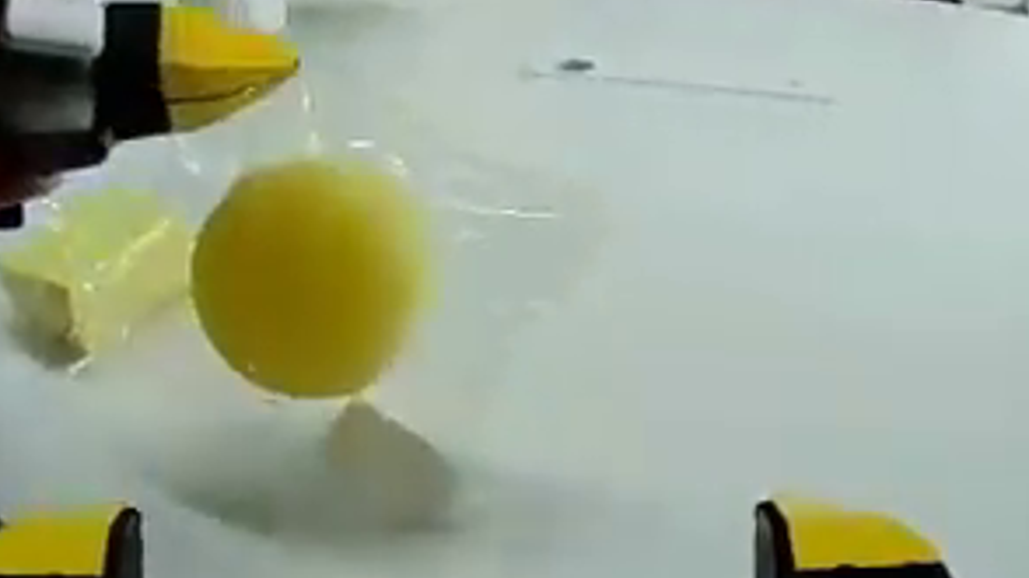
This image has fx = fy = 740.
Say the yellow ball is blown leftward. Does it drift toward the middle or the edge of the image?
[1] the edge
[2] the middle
[1] the edge
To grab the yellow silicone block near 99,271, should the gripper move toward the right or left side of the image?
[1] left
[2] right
[1] left
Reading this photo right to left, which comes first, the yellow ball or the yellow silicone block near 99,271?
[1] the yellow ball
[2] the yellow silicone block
[1] the yellow ball
